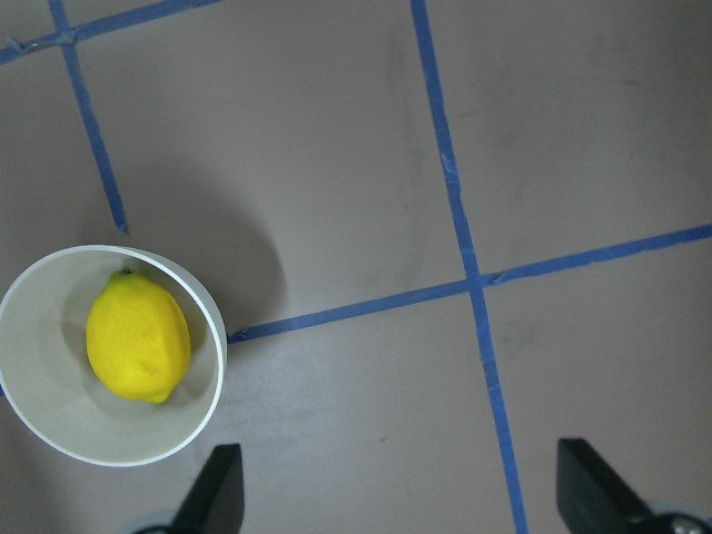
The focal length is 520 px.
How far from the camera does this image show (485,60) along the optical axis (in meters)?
0.352

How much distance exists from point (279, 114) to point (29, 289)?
20.3cm

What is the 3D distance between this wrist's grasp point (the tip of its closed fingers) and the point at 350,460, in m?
0.274

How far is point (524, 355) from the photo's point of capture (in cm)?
39.2

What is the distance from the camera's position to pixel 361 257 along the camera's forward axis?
383 millimetres

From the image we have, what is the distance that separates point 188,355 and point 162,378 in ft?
0.081

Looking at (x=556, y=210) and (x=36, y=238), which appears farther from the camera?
(x=36, y=238)

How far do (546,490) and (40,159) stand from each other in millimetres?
465

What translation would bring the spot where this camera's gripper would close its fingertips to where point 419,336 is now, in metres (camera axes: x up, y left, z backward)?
(0.005, -0.035, -0.233)

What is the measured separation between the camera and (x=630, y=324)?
0.383m

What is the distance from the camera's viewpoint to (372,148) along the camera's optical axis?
1.203 feet

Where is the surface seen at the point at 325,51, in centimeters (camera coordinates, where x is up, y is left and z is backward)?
(14.8, 2.3, -35.5)

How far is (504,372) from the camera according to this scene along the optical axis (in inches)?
15.56

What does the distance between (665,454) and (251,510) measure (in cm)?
33.5

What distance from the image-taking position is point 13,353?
13.61 inches

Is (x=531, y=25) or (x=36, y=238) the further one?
(x=36, y=238)

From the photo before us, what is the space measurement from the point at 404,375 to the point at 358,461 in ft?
0.269

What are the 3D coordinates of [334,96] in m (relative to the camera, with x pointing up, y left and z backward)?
(0.119, 0.017, -0.361)

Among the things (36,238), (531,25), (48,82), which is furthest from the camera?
(36,238)

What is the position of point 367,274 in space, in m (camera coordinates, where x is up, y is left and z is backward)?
(-0.005, -0.007, -0.385)

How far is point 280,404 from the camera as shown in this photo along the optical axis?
0.409 metres

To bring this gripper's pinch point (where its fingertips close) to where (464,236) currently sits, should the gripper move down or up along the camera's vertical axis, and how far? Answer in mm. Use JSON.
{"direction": "up", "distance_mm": 80}

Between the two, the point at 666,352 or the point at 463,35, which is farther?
the point at 666,352

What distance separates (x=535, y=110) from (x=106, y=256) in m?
0.314

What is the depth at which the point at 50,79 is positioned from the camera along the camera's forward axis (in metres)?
0.368

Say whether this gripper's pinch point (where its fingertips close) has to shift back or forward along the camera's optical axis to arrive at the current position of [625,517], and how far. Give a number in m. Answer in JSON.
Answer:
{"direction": "back", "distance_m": 0.051}

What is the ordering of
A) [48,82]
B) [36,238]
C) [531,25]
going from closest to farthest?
[531,25], [48,82], [36,238]
